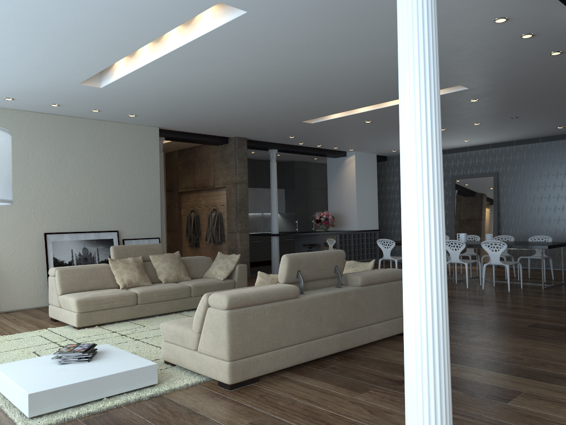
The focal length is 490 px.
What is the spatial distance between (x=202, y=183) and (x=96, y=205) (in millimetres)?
3285

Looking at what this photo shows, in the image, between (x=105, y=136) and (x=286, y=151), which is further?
(x=286, y=151)

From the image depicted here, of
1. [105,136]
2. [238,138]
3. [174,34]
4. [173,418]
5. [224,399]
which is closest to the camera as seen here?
[173,418]

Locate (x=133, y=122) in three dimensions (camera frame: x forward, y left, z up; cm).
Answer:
(859, 259, 156)

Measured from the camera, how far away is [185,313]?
21.9 ft

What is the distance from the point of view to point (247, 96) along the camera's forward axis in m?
6.94

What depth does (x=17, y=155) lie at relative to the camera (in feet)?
24.3

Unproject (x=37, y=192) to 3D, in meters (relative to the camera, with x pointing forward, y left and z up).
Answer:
(7.57, 3.77, 0.30)

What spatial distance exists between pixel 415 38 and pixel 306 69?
155 inches

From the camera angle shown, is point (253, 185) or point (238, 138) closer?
point (238, 138)

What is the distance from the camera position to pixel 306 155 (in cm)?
1354

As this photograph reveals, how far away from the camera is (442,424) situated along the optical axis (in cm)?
193

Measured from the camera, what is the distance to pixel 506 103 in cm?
777

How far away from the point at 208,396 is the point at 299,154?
935 cm

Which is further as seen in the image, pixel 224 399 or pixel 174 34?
pixel 174 34

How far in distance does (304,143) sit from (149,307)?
6127mm

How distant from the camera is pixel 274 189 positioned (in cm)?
1148

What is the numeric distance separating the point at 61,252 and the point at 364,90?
521 cm

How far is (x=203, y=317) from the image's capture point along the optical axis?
3.84m

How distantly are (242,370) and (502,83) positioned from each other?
5249 mm

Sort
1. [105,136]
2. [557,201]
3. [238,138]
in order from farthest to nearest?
[557,201] → [238,138] → [105,136]

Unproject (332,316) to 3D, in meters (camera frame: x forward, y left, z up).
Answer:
(4.38, -0.44, -0.92)

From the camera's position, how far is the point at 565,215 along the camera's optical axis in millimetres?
10867
